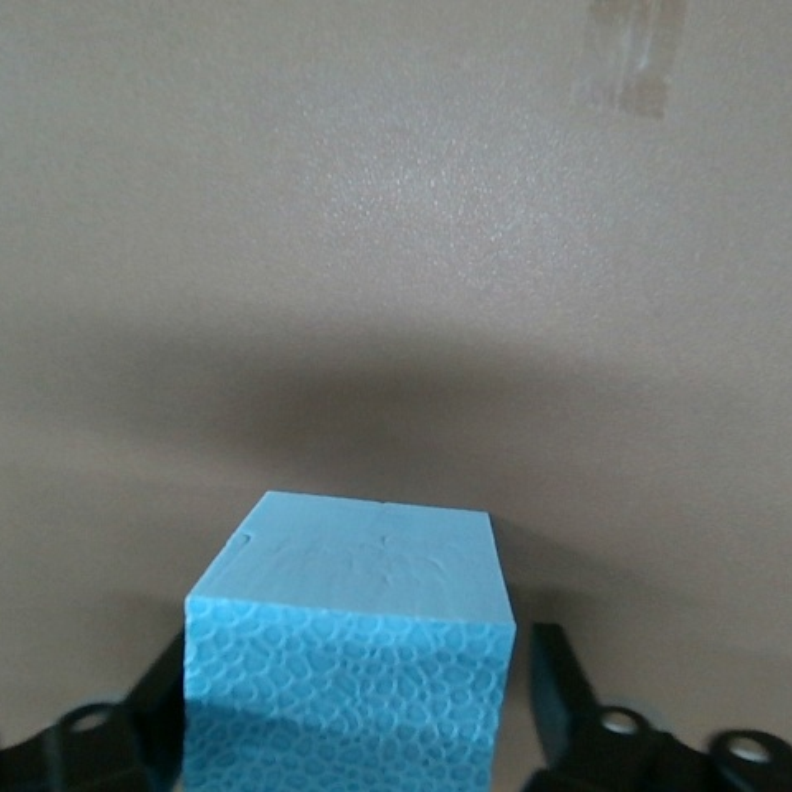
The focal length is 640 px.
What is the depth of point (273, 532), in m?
0.14
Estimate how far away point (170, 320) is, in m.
0.16
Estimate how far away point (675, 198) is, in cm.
15.1
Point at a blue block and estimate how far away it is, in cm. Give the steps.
Position in the image: (350, 622)
Edge pixels: (187, 641), (510, 646)
Size in pixels = √((510 - 187)² + (646 - 641)²) = 323 px
Physical size ≈ 5.8 cm
Distance from the camera = focal length · physical size / size in pixels = 640 · 5.8 / 323 = 11.5 cm
